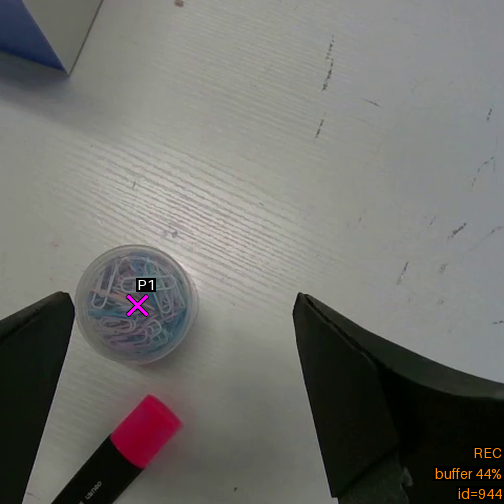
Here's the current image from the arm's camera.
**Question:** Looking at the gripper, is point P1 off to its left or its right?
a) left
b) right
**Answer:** a

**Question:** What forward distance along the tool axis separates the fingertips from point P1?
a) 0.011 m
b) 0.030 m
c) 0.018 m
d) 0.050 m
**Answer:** b

